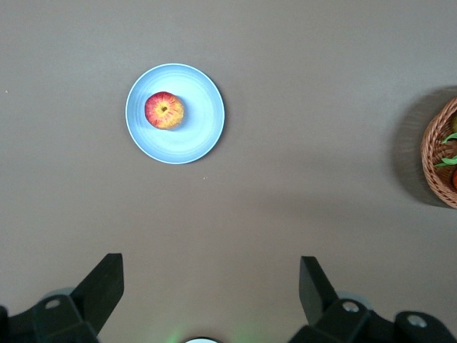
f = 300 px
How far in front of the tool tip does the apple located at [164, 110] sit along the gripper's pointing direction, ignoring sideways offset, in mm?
Around 412 mm to go.
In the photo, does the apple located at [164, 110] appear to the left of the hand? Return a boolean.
true
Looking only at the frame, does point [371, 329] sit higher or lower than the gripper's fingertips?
In the frame, point [371, 329] appears lower than the gripper's fingertips.
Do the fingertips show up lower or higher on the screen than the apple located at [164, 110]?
In the shot, the fingertips appear lower than the apple located at [164, 110].
